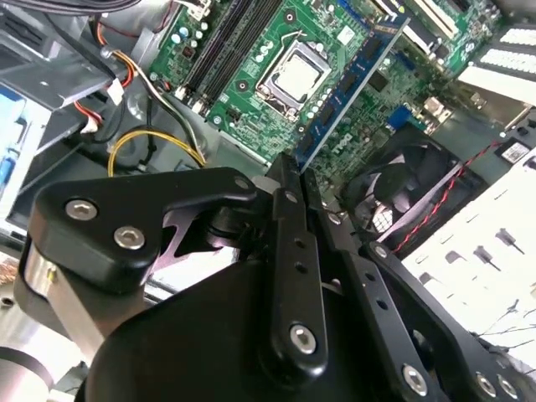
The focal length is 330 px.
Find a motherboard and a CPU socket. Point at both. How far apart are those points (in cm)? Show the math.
Motherboard: at (315, 79), depth ≈ 32.0 cm
CPU socket: at (298, 73), depth ≈ 31.7 cm
Gap across the image ≈ 1.7 cm
Depth gap = 32.0 - 31.7 = 0.3 cm
Straight-line distance = √(gap across the image² + depth gap²) = √(1.7² + 0.3²) = 1.7 cm
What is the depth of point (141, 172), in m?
0.379
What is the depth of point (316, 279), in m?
0.084
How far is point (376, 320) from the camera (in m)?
0.077
